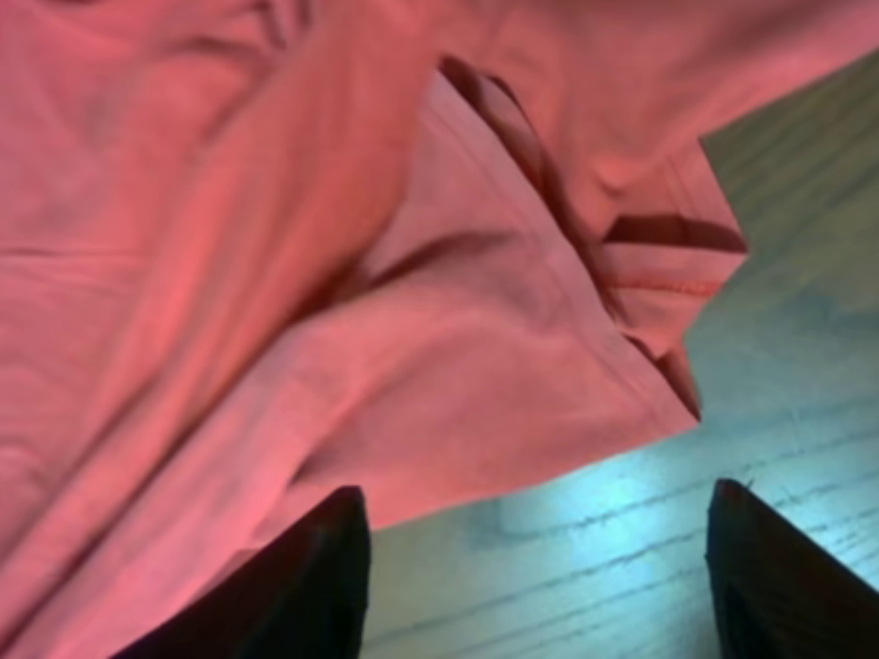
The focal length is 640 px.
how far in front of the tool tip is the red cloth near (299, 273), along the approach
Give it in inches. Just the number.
7.2
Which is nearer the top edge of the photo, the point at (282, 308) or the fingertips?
The point at (282, 308)
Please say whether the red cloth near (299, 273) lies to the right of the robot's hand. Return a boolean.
False
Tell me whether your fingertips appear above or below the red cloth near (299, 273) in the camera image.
Below
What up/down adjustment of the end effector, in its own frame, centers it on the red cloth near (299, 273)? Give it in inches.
1.3 down
